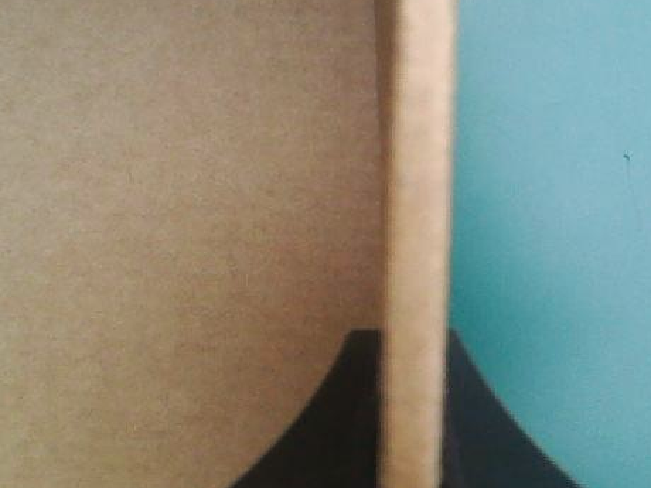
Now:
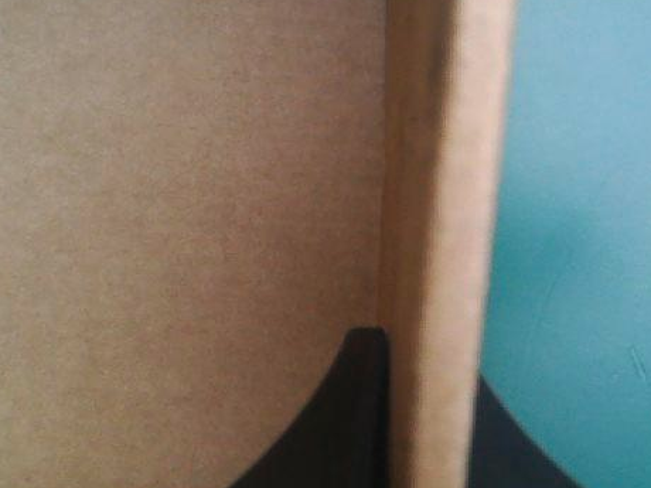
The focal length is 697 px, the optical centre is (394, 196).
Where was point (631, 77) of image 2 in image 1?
hidden
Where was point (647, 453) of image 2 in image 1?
out of view
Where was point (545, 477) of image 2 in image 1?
on the gripper
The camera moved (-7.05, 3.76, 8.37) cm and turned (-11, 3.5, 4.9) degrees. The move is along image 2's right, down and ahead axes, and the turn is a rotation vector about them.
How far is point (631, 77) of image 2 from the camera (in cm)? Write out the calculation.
In image 1: hidden, so can't triangulate
Estimated depth ≈ 15.0 cm
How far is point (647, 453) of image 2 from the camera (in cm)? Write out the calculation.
In image 1: out of view, so can't triangulate
Estimated depth ≈ 16.5 cm
